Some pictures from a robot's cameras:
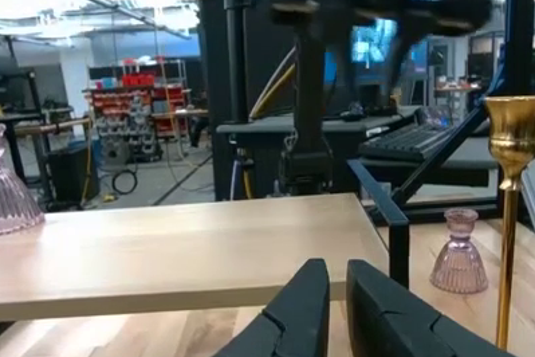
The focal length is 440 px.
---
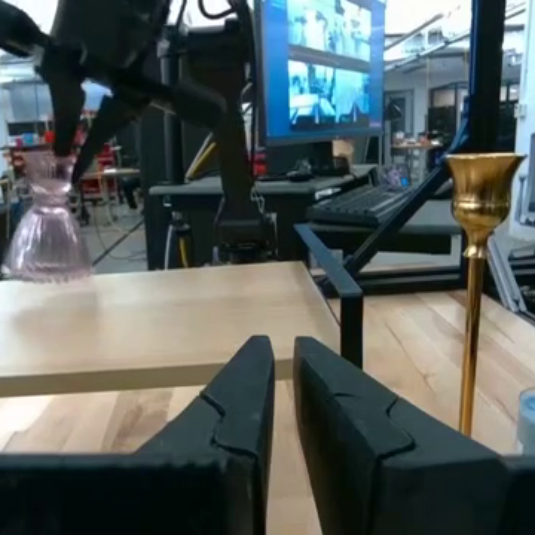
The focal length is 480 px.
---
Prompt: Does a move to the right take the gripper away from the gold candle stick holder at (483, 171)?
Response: No

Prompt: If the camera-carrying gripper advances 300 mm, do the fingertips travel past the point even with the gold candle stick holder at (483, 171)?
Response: Yes

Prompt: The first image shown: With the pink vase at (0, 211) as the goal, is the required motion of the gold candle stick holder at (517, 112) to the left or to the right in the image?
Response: Left

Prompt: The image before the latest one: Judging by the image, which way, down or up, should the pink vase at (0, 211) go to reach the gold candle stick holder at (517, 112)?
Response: Up

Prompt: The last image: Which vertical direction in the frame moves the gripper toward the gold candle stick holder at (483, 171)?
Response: Up

